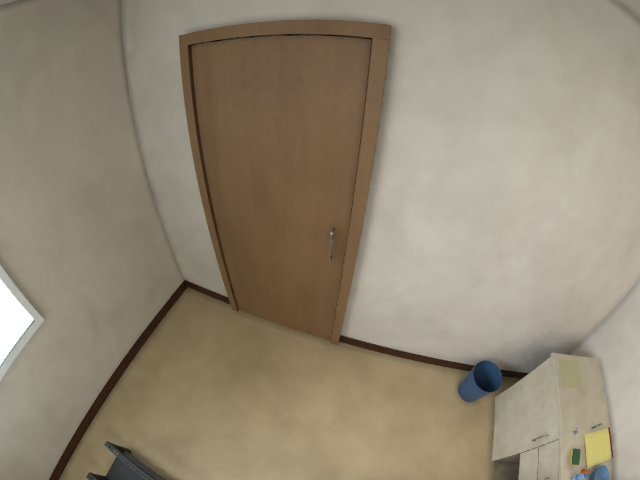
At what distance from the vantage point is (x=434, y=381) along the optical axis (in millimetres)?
1832

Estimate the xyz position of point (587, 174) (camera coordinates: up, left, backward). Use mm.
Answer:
(292, -1191, -762)

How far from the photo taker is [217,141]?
4.187 ft

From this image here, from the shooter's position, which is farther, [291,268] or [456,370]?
[456,370]

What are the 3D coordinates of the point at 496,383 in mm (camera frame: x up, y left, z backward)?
(-1091, -1342, -1555)

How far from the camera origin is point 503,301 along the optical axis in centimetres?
134.5

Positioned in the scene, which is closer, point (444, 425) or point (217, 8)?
point (217, 8)

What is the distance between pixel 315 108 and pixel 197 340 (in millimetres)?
1981

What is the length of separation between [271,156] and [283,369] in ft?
5.055

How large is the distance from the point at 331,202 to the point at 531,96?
1.024 metres

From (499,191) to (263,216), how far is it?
1.215 meters

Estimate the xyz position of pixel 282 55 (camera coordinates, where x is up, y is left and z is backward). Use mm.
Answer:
(748, 152, -918)

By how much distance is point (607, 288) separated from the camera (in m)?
0.992

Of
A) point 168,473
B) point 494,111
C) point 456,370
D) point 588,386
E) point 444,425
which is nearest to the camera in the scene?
point 494,111

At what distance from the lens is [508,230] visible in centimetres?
108.7

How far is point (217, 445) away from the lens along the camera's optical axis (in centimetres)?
138.8

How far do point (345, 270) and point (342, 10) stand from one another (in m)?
1.287

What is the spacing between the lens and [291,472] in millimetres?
1302

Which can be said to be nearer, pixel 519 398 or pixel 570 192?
pixel 570 192

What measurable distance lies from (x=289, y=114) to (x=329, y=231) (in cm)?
62.5

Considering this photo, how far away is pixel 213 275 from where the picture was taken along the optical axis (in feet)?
7.009

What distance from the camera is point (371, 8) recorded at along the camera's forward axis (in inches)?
28.71

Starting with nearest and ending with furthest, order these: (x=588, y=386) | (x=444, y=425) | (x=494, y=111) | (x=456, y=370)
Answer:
(x=494, y=111), (x=588, y=386), (x=444, y=425), (x=456, y=370)
